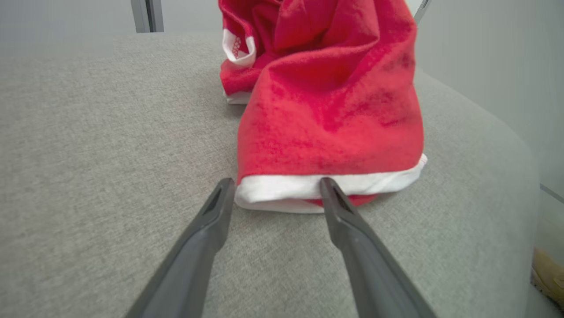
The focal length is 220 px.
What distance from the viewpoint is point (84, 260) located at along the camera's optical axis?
85 millimetres

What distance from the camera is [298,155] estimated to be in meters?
0.10

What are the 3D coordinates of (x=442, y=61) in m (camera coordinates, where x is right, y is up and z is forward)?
(0.668, 0.443, 0.875)

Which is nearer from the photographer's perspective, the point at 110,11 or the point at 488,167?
the point at 488,167

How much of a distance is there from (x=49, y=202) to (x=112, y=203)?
0.03m

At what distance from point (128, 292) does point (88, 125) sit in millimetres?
107

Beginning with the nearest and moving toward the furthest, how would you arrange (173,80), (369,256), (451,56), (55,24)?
(369,256)
(173,80)
(55,24)
(451,56)

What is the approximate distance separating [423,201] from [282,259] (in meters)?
0.13

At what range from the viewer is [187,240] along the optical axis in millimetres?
70

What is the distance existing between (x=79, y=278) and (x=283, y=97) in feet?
0.39

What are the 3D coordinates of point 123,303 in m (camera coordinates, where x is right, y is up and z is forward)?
(-0.061, -0.052, 0.080)

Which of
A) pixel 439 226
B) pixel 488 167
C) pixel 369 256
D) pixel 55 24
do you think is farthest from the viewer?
pixel 55 24

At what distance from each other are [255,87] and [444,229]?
0.17m

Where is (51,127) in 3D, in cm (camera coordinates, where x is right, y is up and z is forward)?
(-13.8, 2.4, 12.3)

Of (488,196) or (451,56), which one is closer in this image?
(488,196)

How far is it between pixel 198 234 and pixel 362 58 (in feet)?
0.41

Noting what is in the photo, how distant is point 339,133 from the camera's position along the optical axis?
120mm

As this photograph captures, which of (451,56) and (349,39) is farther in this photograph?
(451,56)

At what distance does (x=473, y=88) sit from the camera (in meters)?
0.80

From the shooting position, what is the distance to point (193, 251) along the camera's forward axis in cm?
6.8

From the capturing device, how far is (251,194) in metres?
0.10

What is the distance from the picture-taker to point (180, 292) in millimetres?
58

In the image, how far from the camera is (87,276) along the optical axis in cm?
8.2
